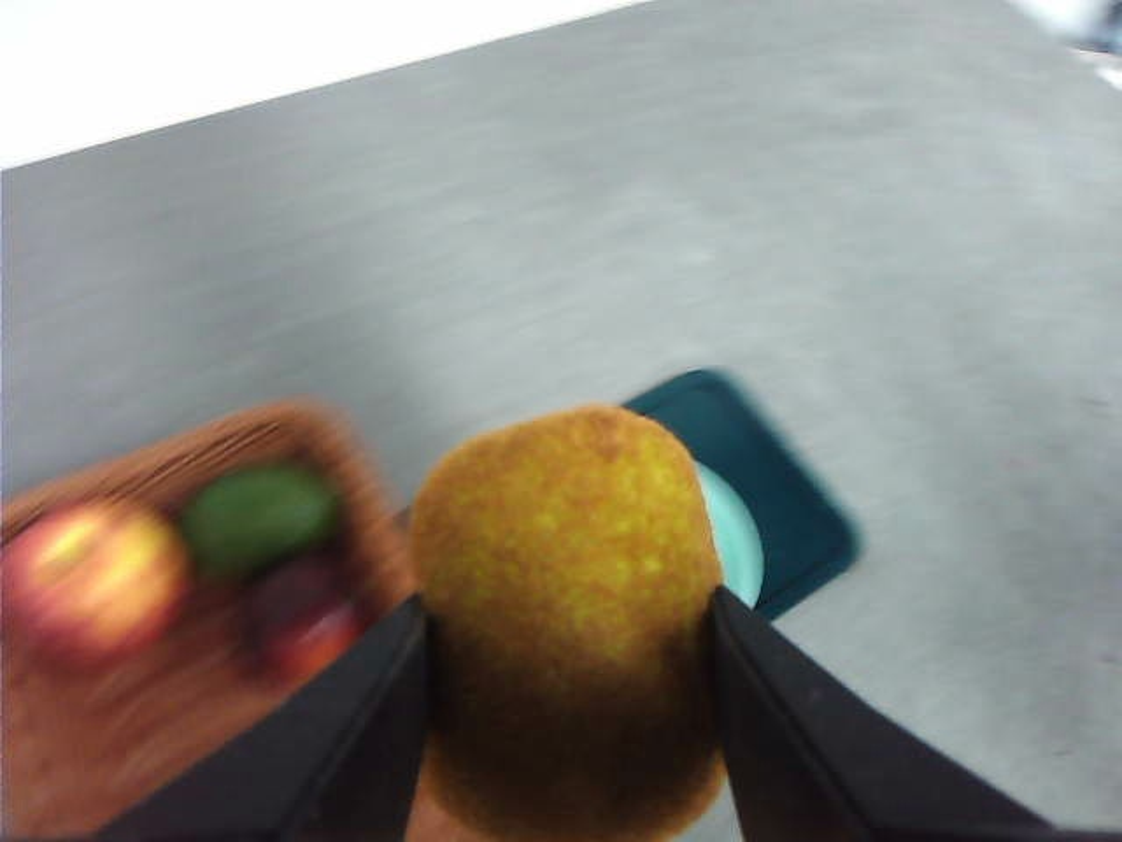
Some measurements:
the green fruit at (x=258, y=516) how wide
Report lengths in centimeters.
Roughly 4.9 centimeters

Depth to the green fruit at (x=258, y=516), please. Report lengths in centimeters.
Roughly 39.6 centimeters

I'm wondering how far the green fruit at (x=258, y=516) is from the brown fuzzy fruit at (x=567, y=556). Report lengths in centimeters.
Roughly 33.2 centimeters

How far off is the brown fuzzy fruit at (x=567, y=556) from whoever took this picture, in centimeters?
Roughly 10.4 centimeters

